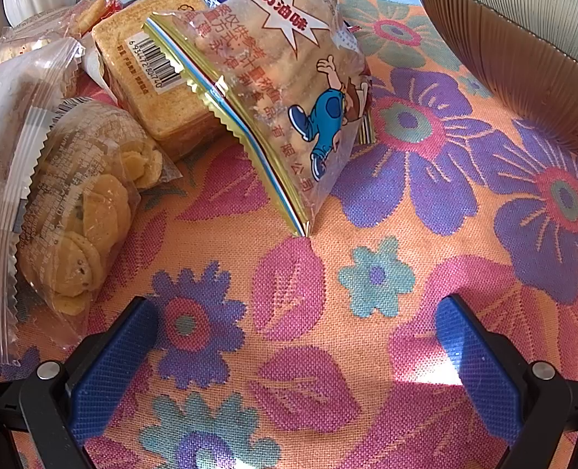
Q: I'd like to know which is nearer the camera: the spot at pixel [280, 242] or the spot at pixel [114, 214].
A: spot at pixel [114, 214]
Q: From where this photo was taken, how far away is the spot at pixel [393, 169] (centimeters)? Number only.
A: 14.4
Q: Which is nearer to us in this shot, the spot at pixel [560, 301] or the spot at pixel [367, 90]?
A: spot at pixel [560, 301]
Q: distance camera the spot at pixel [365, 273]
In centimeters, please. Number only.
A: 11.9
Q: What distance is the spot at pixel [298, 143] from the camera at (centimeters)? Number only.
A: 11.1
